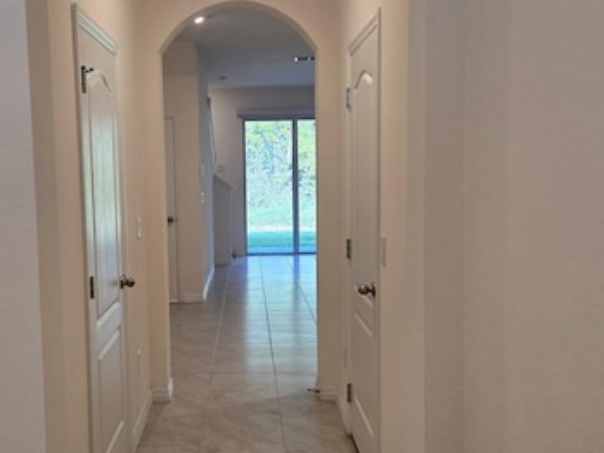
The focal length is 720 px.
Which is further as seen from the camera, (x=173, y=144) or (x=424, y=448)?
(x=173, y=144)

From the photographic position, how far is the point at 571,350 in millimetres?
1225

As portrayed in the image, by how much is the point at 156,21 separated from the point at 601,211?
3457 mm

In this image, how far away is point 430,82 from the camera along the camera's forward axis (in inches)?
67.7

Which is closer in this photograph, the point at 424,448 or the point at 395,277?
the point at 424,448

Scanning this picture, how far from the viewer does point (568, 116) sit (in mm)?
1236

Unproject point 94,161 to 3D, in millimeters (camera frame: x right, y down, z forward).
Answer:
(-815, -254, 2778)

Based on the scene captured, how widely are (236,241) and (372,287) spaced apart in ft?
28.4

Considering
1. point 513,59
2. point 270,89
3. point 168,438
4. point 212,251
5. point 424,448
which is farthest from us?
point 270,89

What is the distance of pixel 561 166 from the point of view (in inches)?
49.7

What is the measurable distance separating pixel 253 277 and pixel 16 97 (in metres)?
8.10

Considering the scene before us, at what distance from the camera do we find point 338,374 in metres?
4.37

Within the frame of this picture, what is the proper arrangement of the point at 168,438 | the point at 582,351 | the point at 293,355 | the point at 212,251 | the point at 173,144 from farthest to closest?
the point at 212,251, the point at 173,144, the point at 293,355, the point at 168,438, the point at 582,351

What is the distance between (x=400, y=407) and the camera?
2.53 meters

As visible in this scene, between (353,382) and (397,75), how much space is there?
178cm

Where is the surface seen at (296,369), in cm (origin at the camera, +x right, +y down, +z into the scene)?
(-4, 102, 512)

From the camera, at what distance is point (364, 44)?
3.16 m

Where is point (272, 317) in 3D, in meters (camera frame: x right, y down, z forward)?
(-0.29, 0.88, 6.95)

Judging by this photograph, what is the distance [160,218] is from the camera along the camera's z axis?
14.3 feet

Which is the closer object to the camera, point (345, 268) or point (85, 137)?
point (85, 137)

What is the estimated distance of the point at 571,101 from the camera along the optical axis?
1.22 m

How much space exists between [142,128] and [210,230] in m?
5.08

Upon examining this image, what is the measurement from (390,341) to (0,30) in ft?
5.68
